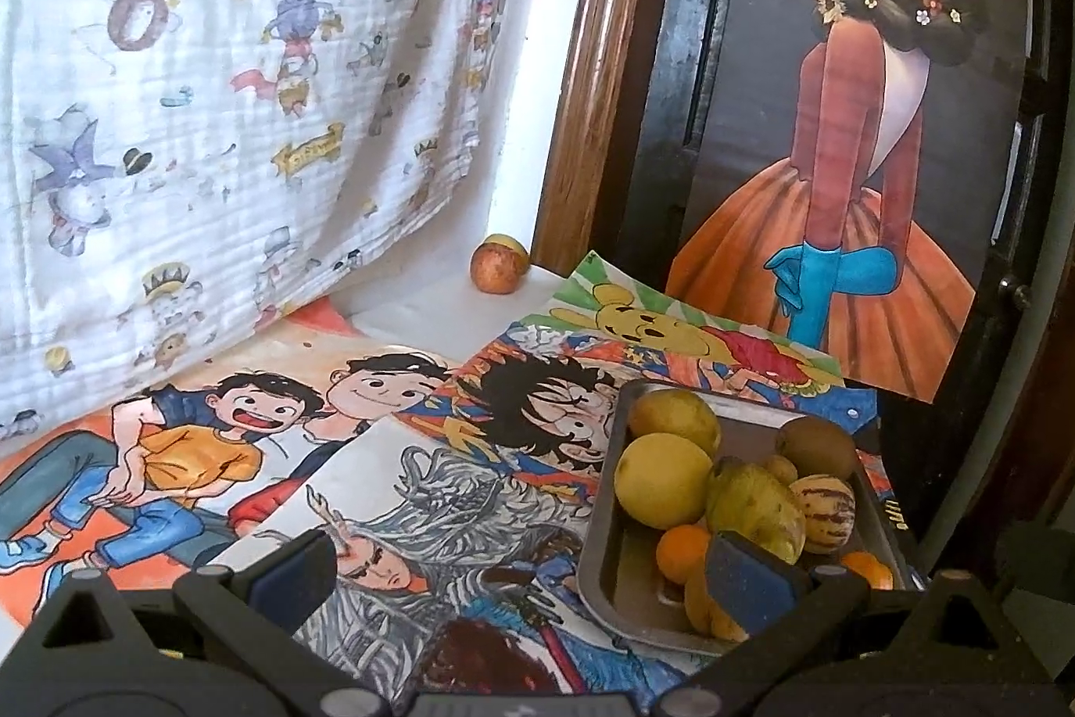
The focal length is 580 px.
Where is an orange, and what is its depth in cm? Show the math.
Position in the image: (682, 545)
Edge pixels: (667, 579), (695, 523)
Apparent span = sqrt((695 - 667)^2 + (579 - 523)^2) = 63 px
Actual span ≈ 3.2 cm
Distance = focal length * actual span / apparent span = 580 * 3.2 / 63 = 29.5 cm
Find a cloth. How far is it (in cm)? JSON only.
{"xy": [140, 153], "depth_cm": 23.5}
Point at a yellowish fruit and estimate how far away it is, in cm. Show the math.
Position in the image: (661, 471)
Edge pixels: (654, 528), (668, 434)
Apparent span = sqrt((668 - 654)^2 + (528 - 434)^2) = 95 px
Actual span ≈ 5.3 cm
Distance = focal length * actual span / apparent span = 580 * 5.3 / 95 = 32.4 cm
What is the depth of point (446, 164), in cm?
56.8
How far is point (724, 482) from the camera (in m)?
0.280
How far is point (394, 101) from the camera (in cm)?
46.5
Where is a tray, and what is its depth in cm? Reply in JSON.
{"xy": [622, 584], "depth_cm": 27.9}
